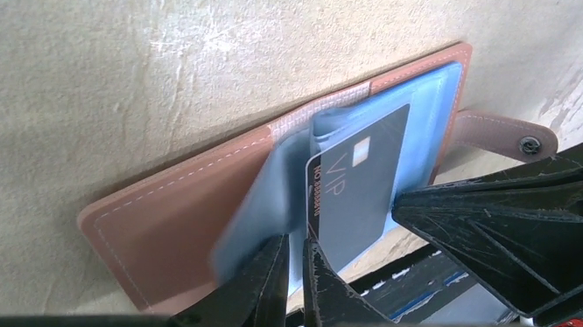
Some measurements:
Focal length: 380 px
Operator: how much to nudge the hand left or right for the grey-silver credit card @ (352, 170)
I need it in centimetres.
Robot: right 2.2 centimetres
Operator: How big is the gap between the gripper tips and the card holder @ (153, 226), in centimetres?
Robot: 5.5 centimetres
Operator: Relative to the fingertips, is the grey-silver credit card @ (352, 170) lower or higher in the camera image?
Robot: higher
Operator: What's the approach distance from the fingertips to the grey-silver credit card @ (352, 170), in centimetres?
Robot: 2.2 centimetres
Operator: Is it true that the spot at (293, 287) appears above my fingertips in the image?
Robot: no
